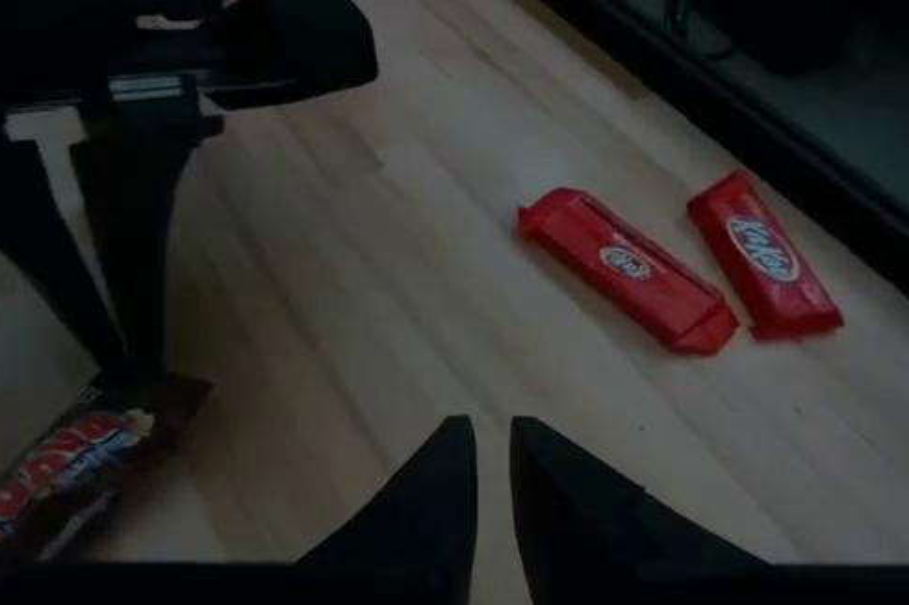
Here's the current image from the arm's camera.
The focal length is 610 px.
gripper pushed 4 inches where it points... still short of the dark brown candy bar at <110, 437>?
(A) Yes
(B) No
(B)

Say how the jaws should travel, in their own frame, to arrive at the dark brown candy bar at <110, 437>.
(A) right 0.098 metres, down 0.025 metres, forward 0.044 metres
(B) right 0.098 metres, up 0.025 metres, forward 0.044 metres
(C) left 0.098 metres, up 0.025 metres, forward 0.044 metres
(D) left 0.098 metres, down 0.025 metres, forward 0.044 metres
(D)

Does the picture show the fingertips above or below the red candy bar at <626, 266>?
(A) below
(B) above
(A)

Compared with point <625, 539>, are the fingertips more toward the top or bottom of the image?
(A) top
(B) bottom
(A)

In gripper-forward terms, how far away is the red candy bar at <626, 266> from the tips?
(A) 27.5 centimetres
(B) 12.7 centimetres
(B)

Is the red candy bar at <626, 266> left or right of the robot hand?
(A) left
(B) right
(B)

